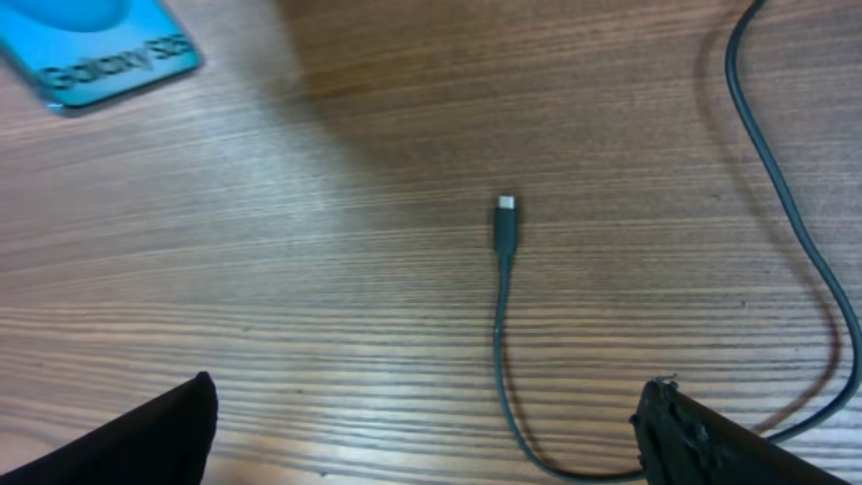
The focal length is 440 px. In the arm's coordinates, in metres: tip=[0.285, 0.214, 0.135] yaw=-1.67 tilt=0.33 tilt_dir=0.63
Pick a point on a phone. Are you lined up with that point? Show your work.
Phone: at (90, 49)
Where the gripper would land: (489, 258)
Gap right in the picture ≈ -0.147 m
Gap up in the picture ≈ 0.094 m
Picture right, in the arm's axes = (cos(yaw), sin(yaw)) = (cos(-1.67), sin(-1.67)) = (-0.099, -0.995)
Picture up, in the arm's axes = (-sin(yaw), cos(yaw)) = (0.995, -0.099)
Move = gap right × picture right + gap up × picture up = -0.147 × (-0.099, -0.995) + 0.094 × (0.995, -0.099) = (0.108, 0.137) m
Goal = tip + move = (0.285, 0.214) + (0.108, 0.137) = (0.393, 0.351) m
Length of the move = √(0.108² + 0.137²) = 0.174 m
Lined up (within 0.02 m)? 0.174 ≥ 0.02, so no
